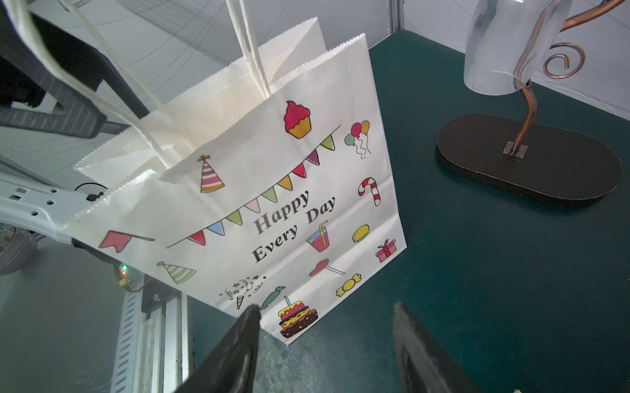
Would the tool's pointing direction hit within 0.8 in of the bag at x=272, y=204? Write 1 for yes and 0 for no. 0
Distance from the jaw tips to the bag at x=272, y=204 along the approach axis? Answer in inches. ~3.8 in
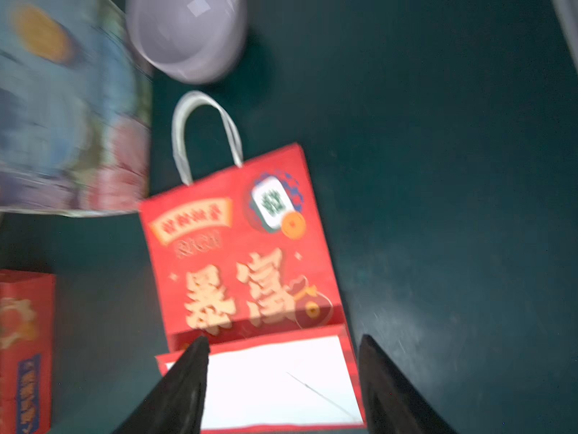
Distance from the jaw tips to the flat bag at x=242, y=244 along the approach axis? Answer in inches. ~6.3 in
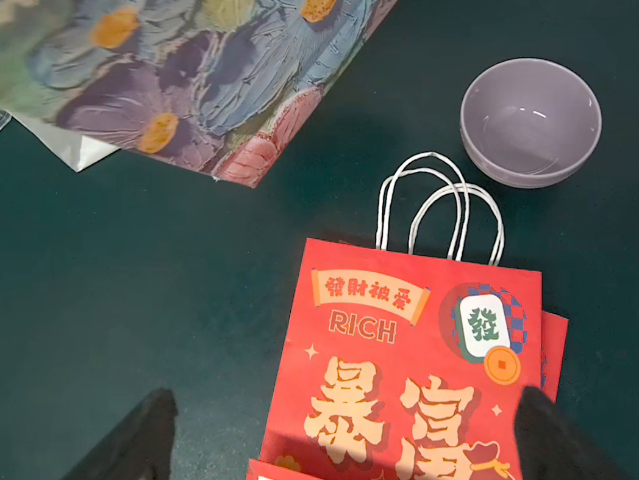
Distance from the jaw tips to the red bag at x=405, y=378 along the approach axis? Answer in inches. ~7.0 in
